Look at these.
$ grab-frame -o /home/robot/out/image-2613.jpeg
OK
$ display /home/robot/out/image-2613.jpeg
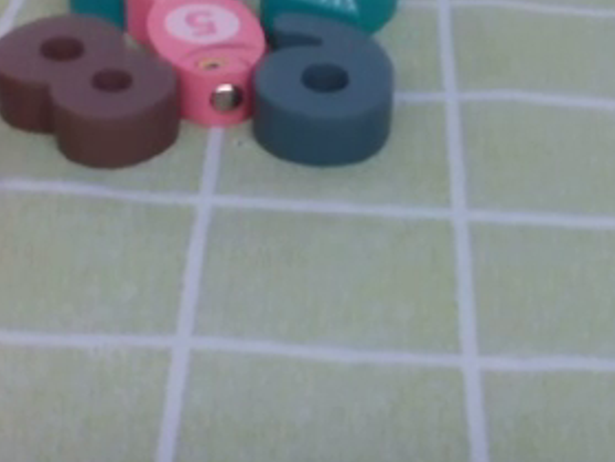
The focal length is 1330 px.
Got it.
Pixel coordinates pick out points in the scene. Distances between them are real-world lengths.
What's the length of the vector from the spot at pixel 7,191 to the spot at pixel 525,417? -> roughly 10.7 cm
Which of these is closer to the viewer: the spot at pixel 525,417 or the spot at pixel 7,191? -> the spot at pixel 525,417
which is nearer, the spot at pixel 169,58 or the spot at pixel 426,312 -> the spot at pixel 426,312
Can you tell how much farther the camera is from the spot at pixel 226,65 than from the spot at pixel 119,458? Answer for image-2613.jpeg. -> roughly 6.8 cm
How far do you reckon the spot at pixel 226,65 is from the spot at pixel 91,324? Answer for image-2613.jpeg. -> roughly 7.1 cm
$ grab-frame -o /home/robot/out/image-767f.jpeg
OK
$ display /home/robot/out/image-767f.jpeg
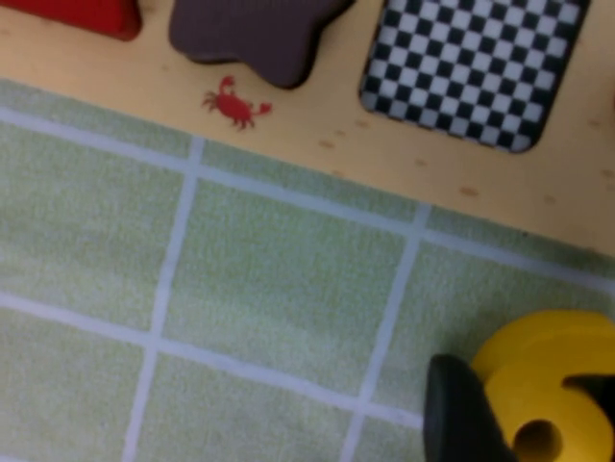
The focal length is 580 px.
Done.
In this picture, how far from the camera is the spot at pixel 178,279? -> roughly 13.9 cm
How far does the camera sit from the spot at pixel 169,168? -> roughly 13.4 cm
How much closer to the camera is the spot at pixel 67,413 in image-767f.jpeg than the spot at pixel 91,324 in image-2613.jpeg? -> 8.1 cm
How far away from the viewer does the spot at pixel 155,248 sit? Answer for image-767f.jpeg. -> roughly 13.8 cm
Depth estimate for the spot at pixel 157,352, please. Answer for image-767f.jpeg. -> roughly 14.4 cm
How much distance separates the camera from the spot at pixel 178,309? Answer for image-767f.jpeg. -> roughly 14.1 cm
